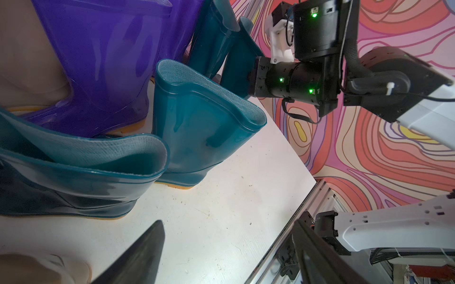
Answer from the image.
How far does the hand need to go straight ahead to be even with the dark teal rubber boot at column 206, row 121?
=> The forward distance from the fingertips along the gripper's axis to the dark teal rubber boot at column 206, row 121 is 0.159 metres.
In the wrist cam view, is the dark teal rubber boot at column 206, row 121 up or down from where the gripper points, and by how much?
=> The up/down move of the end effector in its own frame that lines it up with the dark teal rubber boot at column 206, row 121 is 0.004 metres up.
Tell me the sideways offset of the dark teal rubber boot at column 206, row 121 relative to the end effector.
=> Relative to the jaws, the side-to-side position of the dark teal rubber boot at column 206, row 121 is 0.032 metres to the left.
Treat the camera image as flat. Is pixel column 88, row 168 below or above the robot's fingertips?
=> Pixel column 88, row 168 appears above the robot's fingertips in the camera image.
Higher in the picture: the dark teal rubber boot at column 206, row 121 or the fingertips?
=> In the picture, the dark teal rubber boot at column 206, row 121 appears higher than the fingertips.
